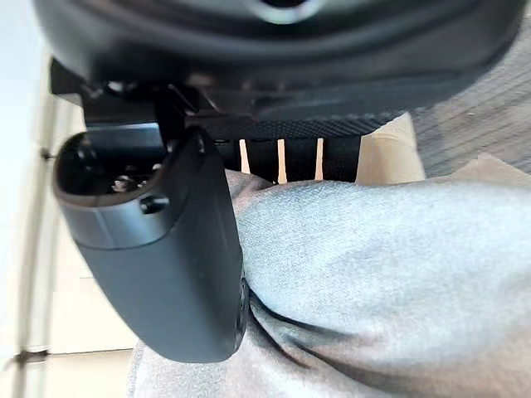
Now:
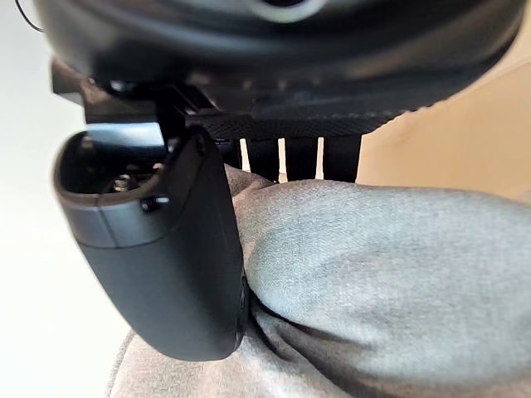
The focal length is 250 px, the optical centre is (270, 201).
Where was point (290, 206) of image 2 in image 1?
moved
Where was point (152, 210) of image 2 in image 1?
on the gripper
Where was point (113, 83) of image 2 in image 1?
on the gripper
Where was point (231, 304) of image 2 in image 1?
on the gripper
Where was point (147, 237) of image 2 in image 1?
on the gripper
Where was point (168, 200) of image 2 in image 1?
on the gripper
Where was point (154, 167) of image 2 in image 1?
on the gripper
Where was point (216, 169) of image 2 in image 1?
on the gripper
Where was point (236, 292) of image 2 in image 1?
on the gripper
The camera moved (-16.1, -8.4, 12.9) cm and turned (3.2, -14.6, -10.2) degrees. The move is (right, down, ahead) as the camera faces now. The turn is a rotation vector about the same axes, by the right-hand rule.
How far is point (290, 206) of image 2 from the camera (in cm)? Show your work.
Same point in image 1: it moved, so can't triangulate
Depth by eye ≈ 8.9 cm
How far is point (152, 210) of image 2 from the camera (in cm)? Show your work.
Same point in image 1: it moves with the camera, so can't triangulate
Depth by eye ≈ 4.7 cm
